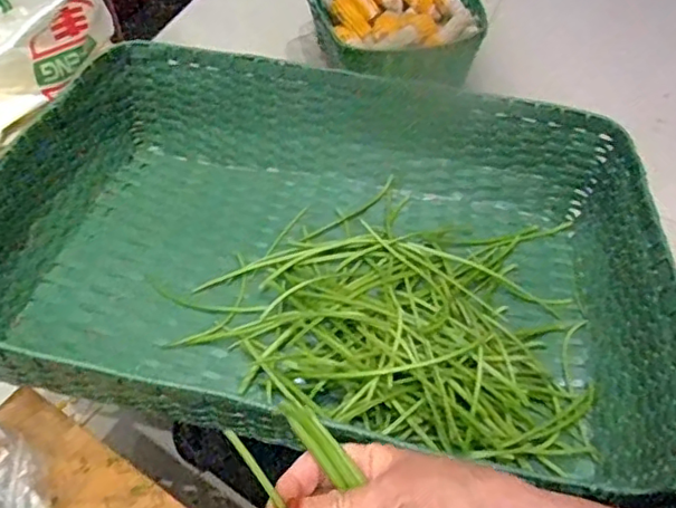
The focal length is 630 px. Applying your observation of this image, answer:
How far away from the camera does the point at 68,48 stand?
0.749 meters

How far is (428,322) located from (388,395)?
8.7 centimetres

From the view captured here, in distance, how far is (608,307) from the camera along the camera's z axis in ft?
2.180

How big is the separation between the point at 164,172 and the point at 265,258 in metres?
0.219

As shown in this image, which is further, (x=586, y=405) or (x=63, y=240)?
(x=63, y=240)

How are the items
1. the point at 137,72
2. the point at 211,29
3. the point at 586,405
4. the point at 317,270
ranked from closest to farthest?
the point at 586,405 → the point at 317,270 → the point at 137,72 → the point at 211,29

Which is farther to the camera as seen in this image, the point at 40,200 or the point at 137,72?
the point at 137,72

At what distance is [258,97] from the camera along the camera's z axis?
31.32 inches

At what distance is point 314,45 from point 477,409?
0.920m

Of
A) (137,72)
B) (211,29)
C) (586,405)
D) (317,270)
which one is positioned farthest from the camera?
(211,29)

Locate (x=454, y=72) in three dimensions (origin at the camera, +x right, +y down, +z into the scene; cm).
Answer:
(17.8, -27.9, 94.5)

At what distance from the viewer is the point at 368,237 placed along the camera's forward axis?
71.9 cm

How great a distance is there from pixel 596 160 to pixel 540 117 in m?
0.085

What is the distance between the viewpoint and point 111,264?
0.722m

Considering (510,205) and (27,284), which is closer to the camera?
(27,284)

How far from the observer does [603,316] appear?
66.8 cm

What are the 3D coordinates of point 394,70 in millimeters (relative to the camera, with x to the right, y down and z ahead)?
(88, -284, 960)

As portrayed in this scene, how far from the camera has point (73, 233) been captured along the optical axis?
73.1 cm

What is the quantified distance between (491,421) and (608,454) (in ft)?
0.374

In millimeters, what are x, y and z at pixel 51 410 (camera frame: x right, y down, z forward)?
(-253, 137, 585)

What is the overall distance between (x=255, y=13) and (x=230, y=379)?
113.2 cm

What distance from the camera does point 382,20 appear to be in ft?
3.584

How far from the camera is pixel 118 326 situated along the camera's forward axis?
67.0 centimetres
